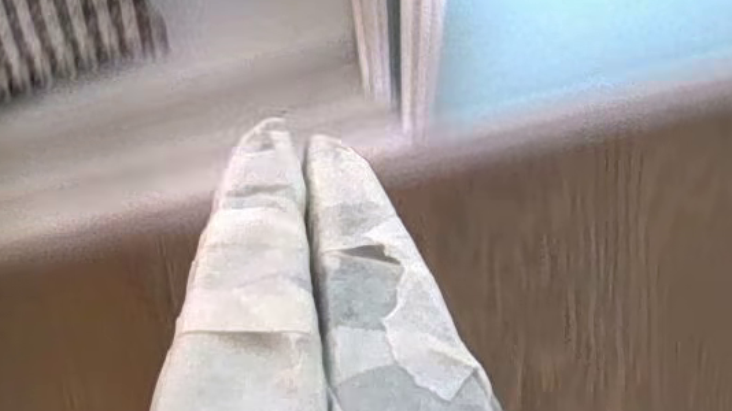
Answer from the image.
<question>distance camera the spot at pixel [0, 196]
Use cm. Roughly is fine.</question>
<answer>73</answer>
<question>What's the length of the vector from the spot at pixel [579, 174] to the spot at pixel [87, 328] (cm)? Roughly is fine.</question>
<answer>45</answer>
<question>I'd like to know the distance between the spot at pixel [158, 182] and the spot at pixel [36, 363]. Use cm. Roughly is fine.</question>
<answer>21</answer>
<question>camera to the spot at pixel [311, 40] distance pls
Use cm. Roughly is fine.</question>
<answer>75</answer>
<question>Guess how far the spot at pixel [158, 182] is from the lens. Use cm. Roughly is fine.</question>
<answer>74</answer>
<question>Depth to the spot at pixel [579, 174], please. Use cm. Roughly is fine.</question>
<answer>80</answer>
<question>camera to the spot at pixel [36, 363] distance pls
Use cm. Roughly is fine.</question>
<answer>77</answer>
